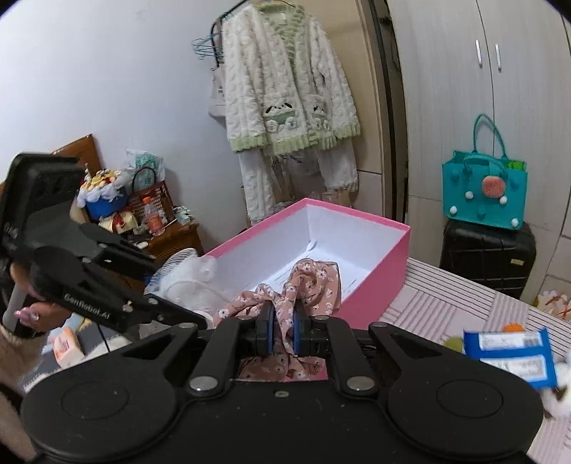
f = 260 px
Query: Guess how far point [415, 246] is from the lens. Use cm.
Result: Its depth is about 110.5 cm.
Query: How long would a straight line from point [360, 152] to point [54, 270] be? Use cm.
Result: It's about 128.6 cm.
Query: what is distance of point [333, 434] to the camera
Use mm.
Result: That's 41 mm.
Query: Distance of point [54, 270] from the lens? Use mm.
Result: 128 mm.
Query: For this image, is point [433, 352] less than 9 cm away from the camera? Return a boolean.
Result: True
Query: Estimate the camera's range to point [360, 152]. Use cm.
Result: It's roughly 119.7 cm from the lens.
